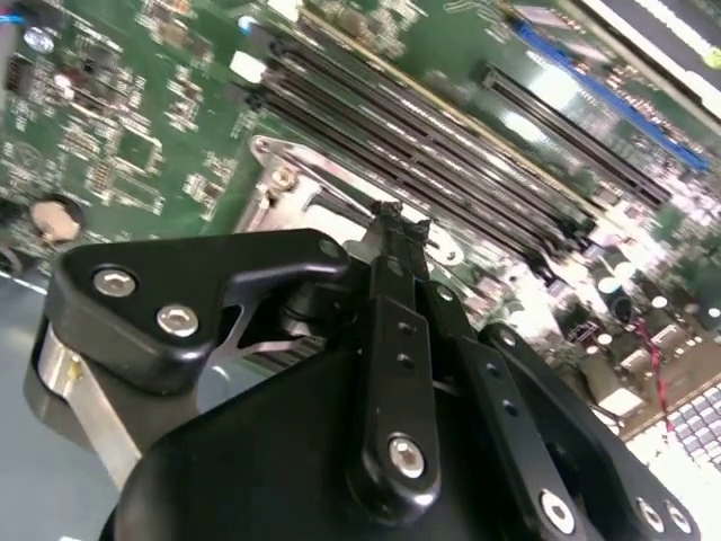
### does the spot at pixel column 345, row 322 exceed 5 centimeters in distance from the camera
Yes

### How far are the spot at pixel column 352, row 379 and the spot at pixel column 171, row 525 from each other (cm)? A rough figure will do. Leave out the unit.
4

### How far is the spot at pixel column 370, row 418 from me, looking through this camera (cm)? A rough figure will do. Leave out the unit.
7

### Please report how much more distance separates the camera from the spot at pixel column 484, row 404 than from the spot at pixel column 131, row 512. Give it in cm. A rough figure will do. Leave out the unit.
3

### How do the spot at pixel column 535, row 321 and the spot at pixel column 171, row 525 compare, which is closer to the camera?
spot at pixel column 171, row 525

